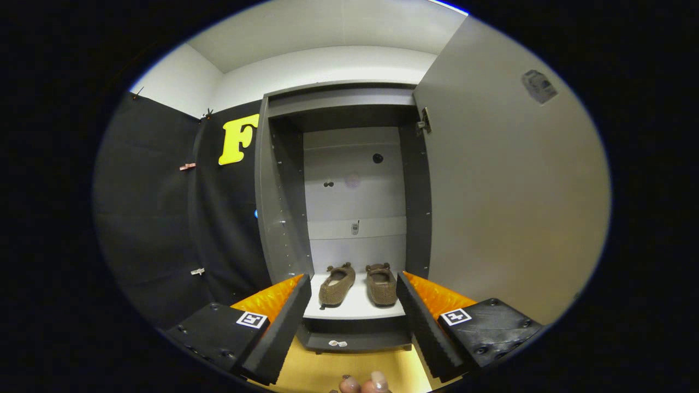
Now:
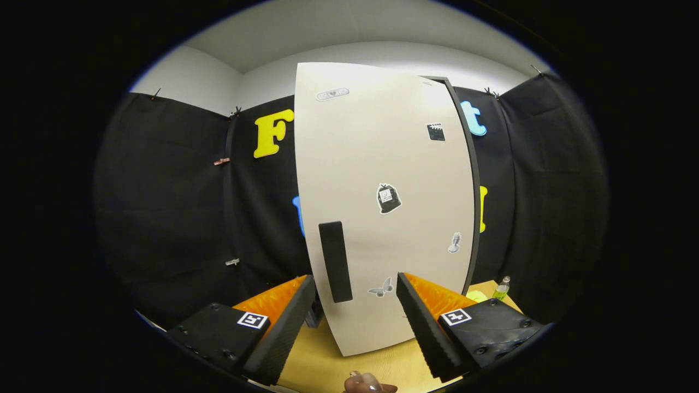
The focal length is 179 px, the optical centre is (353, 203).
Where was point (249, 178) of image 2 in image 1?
[213, 186]
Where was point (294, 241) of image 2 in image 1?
[254, 252]
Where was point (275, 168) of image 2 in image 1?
[238, 176]
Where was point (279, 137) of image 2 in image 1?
[245, 144]
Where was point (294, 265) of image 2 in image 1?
[255, 276]
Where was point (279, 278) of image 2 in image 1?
[245, 288]
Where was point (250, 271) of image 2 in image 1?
[215, 280]
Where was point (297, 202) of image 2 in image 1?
[258, 211]
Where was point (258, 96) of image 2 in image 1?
[232, 98]
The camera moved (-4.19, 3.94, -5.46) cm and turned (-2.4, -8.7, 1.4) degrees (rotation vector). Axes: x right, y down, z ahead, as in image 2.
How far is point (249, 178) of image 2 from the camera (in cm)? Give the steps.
Same point in image 1: (213, 186)
Lens distortion: too large to triangulate
Depth by eye ≈ 90.7 cm
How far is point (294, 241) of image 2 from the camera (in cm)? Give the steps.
Same point in image 1: (254, 252)
Lens distortion: too large to triangulate
Depth by eye ≈ 90.7 cm
